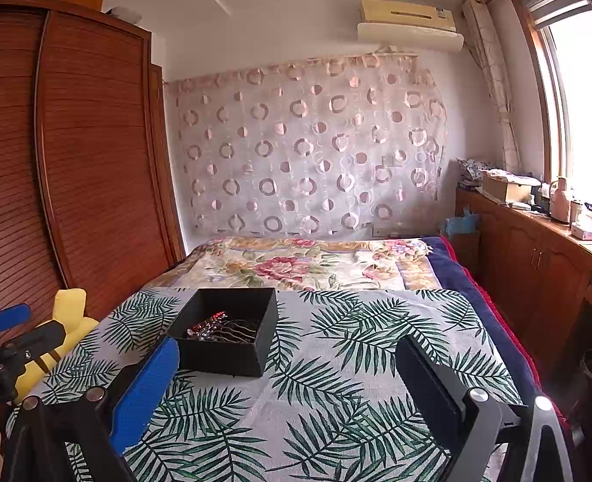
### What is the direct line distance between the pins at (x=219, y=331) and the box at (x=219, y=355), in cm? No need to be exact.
approx 7 centimeters

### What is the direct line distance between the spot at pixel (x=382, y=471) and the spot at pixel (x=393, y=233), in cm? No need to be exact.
approx 213 centimeters

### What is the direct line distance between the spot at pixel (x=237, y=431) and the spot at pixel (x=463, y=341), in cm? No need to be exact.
approx 31 centimeters

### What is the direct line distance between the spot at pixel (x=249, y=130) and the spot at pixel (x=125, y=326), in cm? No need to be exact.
approx 197 centimeters

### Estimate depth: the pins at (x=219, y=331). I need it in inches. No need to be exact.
It's roughly 14 inches from the lens.

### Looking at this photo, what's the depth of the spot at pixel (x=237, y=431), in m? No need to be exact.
Close to 0.21 meters.

